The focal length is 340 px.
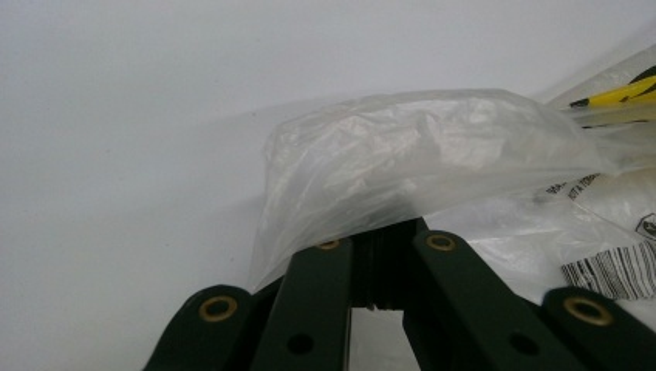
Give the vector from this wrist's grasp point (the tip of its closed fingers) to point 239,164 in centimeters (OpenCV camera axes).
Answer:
(-4.0, -0.9, 0.1)

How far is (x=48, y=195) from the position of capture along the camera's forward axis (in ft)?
0.325

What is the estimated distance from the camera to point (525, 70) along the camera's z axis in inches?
6.12

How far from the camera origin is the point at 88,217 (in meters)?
0.099

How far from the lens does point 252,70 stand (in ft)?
0.419

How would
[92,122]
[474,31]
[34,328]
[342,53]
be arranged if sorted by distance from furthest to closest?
[474,31], [342,53], [92,122], [34,328]

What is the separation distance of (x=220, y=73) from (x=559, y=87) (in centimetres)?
15.3

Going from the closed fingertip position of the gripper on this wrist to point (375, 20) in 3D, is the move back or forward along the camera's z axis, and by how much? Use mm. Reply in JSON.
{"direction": "forward", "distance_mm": 38}

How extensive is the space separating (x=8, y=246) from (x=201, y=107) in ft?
0.222

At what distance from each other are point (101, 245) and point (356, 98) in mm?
99

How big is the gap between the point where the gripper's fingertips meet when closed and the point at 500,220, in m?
0.046

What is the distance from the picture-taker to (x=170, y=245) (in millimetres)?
100

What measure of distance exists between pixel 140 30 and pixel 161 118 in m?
0.040

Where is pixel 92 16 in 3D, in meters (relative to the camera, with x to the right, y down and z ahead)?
(-0.087, -0.063, 0.123)

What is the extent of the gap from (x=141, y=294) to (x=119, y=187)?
0.111 ft

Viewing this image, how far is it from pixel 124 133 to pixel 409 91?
106mm

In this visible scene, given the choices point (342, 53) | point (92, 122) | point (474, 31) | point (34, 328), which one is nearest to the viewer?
point (34, 328)

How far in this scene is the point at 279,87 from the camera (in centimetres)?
12.7

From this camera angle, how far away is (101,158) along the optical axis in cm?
10.6

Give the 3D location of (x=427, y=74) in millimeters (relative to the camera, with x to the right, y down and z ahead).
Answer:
(43, -47, 143)

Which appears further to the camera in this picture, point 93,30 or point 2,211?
point 93,30

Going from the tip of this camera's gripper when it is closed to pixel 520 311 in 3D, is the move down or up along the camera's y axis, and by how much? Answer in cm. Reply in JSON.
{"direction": "down", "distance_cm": 1.8}

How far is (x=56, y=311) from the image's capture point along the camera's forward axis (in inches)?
3.52

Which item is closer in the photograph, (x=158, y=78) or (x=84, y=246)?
(x=84, y=246)

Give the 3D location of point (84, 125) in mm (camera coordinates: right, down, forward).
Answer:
(-79, -20, 109)

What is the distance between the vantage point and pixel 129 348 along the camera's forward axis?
0.089m
